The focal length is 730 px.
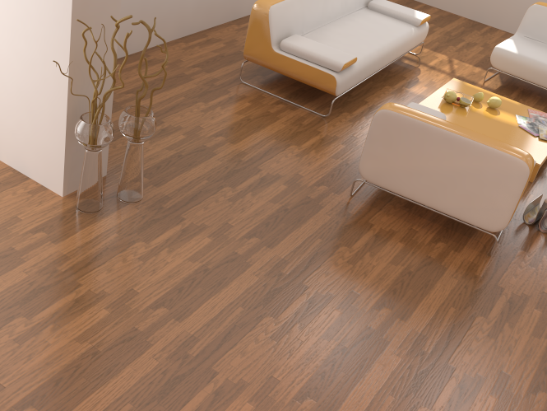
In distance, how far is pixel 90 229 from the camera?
3781 millimetres

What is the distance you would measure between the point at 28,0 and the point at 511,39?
15.6ft

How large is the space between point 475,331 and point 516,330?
24 centimetres

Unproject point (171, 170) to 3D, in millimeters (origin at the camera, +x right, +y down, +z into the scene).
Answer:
(-624, -216, 4428)

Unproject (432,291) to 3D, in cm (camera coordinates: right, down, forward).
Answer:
(84, 45, 392)

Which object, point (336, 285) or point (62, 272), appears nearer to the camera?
point (62, 272)

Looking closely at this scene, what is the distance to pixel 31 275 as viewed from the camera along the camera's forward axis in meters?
3.40

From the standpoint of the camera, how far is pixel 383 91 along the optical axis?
6.12m

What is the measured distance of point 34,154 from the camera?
13.0 feet

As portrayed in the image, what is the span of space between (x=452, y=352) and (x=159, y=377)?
4.68 feet

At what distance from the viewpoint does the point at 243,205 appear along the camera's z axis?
426 centimetres

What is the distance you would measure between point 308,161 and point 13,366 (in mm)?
2501

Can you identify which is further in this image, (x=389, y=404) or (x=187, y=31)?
(x=187, y=31)

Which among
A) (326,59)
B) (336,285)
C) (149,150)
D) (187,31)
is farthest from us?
(187,31)

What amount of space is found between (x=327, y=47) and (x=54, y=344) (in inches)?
130

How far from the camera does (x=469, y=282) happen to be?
160 inches

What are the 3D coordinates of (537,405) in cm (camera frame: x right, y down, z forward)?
(118, 90, 336)

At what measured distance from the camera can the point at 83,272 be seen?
349cm

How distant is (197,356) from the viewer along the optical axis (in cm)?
319

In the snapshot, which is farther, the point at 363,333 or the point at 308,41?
the point at 308,41

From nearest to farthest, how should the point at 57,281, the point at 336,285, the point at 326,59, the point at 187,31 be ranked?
the point at 57,281 < the point at 336,285 < the point at 326,59 < the point at 187,31

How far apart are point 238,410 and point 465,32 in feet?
19.9

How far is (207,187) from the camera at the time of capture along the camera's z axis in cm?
434
